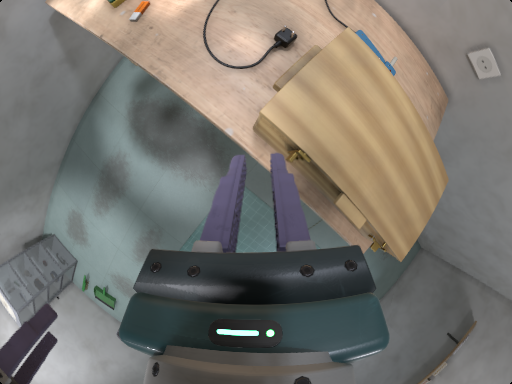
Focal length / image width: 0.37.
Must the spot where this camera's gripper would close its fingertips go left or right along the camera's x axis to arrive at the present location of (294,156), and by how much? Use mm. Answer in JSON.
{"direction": "right", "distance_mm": 42}

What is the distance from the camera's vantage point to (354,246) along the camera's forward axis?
6.1cm

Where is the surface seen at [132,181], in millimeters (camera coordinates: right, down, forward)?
(-853, -73, 1135)

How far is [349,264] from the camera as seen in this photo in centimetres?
5.5

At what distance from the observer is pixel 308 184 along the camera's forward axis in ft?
1.153

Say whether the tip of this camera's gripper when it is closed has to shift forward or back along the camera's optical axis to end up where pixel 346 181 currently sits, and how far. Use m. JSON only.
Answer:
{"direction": "forward", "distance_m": 0.051}

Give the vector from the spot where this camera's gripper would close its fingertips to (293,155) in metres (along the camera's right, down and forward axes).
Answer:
(0.040, -0.016, 0.045)

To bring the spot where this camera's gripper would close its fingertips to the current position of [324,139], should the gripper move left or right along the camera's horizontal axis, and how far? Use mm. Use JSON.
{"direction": "right", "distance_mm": 77}

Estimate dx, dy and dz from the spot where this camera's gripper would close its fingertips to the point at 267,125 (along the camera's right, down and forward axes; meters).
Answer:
(0.012, -0.054, 0.055)

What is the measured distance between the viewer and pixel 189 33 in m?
0.272

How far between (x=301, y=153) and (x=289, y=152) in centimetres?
3.6

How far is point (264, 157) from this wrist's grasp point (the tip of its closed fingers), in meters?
0.172

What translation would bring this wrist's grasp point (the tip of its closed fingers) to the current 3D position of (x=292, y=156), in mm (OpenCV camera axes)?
(39, -15, 45)

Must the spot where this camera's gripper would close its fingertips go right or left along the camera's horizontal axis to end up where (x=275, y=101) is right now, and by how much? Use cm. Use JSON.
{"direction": "right", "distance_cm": 1.9}

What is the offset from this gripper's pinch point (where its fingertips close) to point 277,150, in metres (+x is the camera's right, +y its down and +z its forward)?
(0.034, -0.044, 0.147)

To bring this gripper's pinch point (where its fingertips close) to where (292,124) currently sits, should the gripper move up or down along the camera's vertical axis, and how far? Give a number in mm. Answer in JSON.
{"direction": "up", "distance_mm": 48}

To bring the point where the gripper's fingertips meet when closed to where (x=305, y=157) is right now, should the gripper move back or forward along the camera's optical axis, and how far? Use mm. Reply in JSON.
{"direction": "forward", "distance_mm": 38}

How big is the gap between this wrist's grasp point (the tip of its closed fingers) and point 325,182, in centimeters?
12.8
